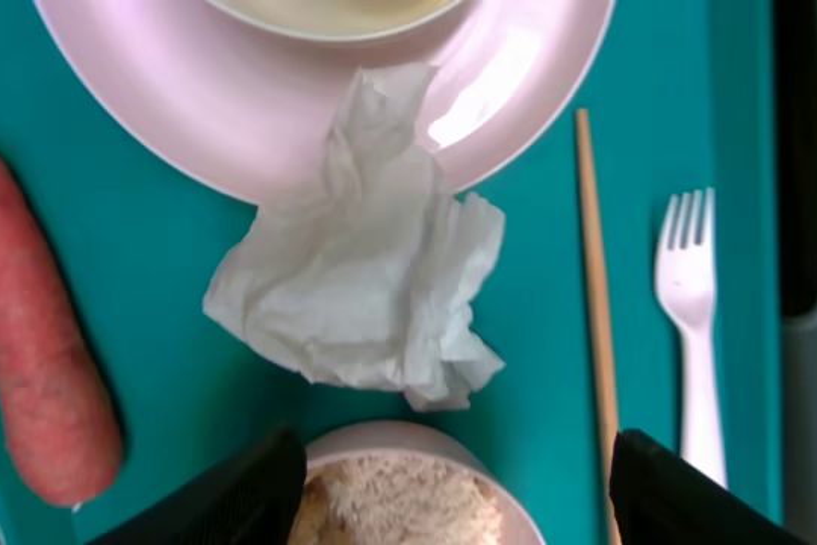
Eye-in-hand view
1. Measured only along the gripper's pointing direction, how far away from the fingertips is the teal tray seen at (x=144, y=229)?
3.8 inches
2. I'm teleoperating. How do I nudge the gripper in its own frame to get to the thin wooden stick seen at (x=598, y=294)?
2.2 inches to the right, 0.8 inches down, 3.9 inches forward
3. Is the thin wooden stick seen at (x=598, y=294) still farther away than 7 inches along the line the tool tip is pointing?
No
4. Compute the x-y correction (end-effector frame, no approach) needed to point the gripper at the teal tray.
4.5 inches to the left, 0.3 inches up
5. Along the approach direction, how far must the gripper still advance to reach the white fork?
4.2 inches
